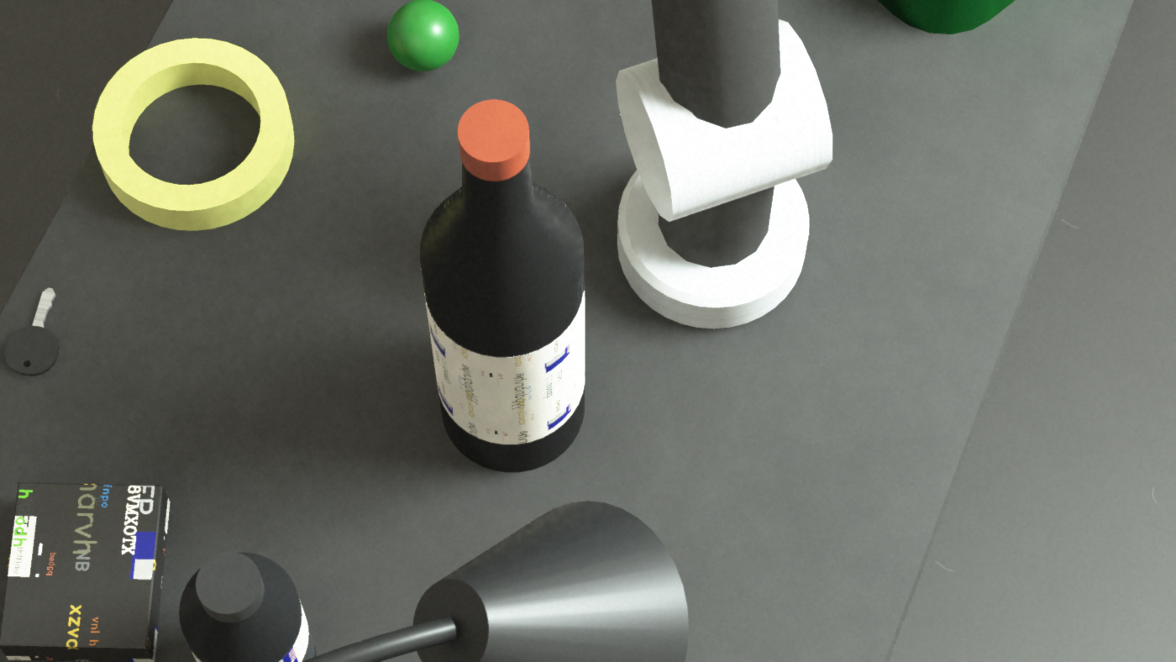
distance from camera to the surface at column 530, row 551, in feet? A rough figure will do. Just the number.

3

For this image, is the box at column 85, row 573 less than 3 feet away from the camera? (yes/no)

no

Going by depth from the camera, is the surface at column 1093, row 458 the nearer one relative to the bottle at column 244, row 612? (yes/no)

no

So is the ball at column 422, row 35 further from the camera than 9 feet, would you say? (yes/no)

no

